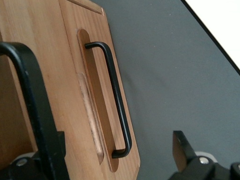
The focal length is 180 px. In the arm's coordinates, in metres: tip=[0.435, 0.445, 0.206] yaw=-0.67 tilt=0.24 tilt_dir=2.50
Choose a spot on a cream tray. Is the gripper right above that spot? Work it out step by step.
Cream tray: at (230, 5)
Spot straight below the gripper: (151, 82)
Offset right in the picture ≈ 0.142 m
Offset up in the picture ≈ 0.142 m
Picture right, in the arm's axes = (cos(yaw), sin(yaw)) = (cos(-0.67), sin(-0.67)) = (0.784, -0.621)
Picture up, in the arm's axes = (-sin(yaw), cos(yaw)) = (0.621, 0.784)
Move = offset right × picture right + offset up × picture up = 0.142 × (0.784, -0.621) + 0.142 × (0.621, 0.784) = (0.200, 0.023) m
Target = tip + move = (0.435, 0.445) + (0.200, 0.023) = (0.635, 0.468) m
Length of the move = √(0.200² + 0.023²) = 0.201 m
Lined up (within 0.02 m)? 0.201 ≥ 0.02, so no
